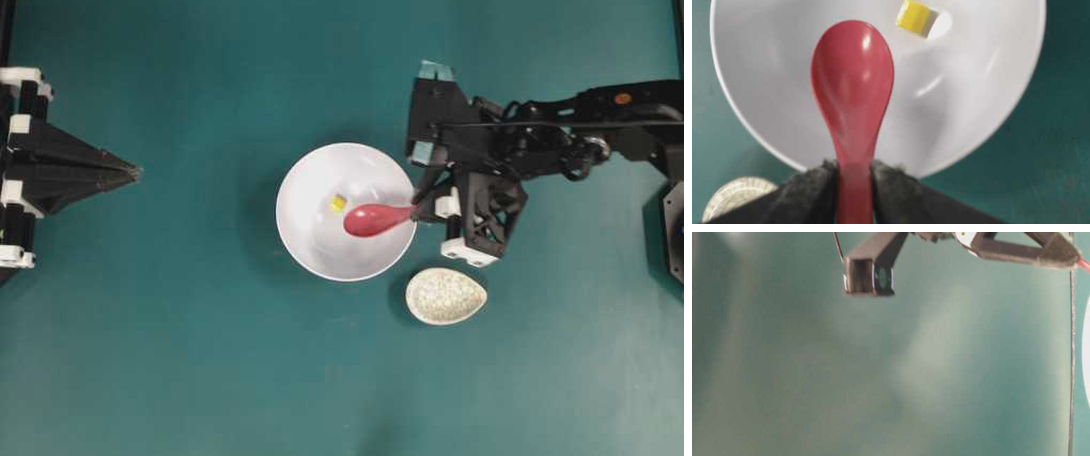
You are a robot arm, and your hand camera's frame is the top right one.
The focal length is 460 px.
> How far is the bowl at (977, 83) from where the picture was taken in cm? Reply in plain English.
Somewhere near 24.0 cm.
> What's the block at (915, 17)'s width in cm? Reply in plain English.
It's about 1.6 cm across.
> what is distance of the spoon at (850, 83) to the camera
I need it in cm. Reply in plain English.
The spoon at (850, 83) sits about 17.9 cm away.
